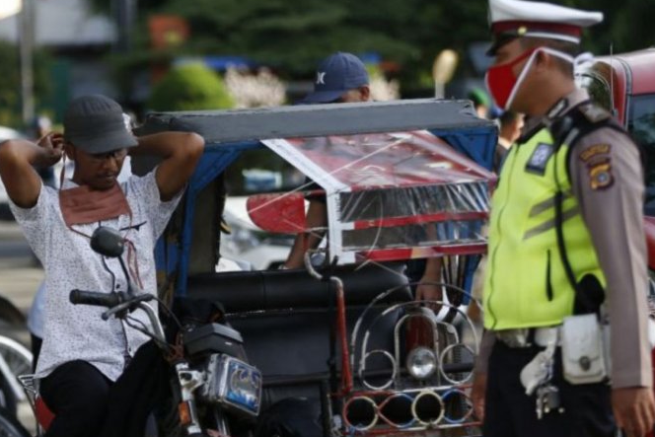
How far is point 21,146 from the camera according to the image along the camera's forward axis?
1177cm

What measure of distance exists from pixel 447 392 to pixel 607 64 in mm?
2830

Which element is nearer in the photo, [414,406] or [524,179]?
[524,179]

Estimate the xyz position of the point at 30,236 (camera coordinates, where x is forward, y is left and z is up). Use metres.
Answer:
(11.72, 1.03, -0.06)

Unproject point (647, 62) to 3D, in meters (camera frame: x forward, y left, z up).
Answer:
(14.86, -1.41, 0.68)

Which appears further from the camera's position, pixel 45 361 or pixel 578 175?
pixel 45 361

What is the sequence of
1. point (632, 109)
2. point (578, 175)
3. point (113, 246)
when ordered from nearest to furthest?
1. point (578, 175)
2. point (113, 246)
3. point (632, 109)

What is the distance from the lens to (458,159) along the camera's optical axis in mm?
12750

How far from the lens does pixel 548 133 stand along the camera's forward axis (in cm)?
860

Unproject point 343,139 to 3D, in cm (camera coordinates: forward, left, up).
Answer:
(1276, -6, 30)

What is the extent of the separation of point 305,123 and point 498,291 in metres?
4.24

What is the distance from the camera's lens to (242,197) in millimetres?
24175

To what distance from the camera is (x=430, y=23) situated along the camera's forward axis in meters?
75.8

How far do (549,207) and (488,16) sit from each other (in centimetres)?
89

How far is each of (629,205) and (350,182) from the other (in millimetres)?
4159

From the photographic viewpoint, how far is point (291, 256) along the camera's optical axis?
14.2 meters

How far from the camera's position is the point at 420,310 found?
12826 mm

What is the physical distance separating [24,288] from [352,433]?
2554 cm

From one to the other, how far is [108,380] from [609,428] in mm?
3108

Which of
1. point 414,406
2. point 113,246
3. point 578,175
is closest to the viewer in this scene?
point 578,175

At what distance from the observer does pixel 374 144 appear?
12803 millimetres

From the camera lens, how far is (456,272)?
44.9 feet

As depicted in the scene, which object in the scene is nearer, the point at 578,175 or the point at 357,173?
the point at 578,175
